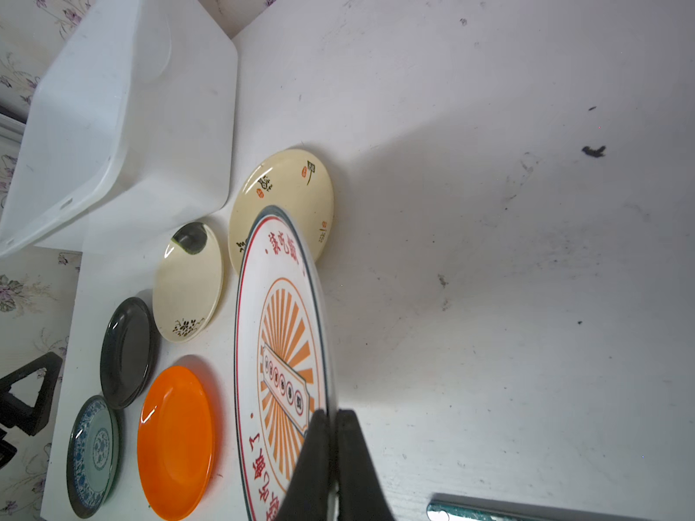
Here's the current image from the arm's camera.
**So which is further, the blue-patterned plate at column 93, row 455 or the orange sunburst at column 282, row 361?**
It's the blue-patterned plate.

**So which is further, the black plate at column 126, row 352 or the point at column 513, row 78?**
It's the black plate at column 126, row 352.

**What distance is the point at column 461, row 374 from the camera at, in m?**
Approximately 0.213 m.

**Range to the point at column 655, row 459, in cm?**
Around 16.2 cm.

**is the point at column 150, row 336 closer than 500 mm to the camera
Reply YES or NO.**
YES

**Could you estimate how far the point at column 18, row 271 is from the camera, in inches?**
Somewhere near 22.4 in.

